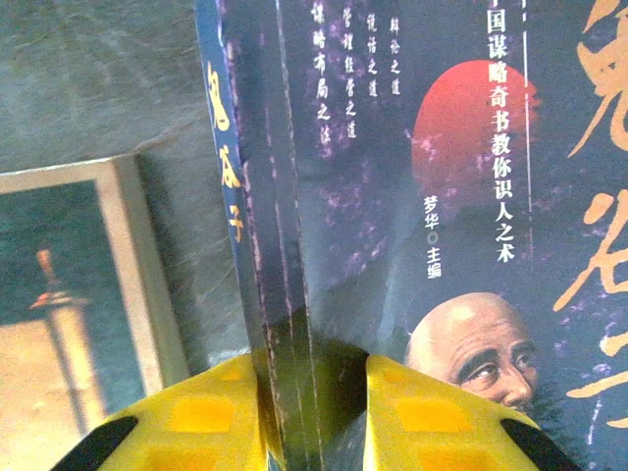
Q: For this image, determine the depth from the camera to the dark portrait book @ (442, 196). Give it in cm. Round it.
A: 10 centimetres
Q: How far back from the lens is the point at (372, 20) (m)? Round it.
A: 0.09 metres
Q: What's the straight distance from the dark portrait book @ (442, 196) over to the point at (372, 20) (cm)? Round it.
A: 5 centimetres
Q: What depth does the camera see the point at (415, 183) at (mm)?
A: 99 millimetres
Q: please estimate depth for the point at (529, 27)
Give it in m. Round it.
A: 0.10 metres
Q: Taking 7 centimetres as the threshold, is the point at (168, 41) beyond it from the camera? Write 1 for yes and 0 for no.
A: 1
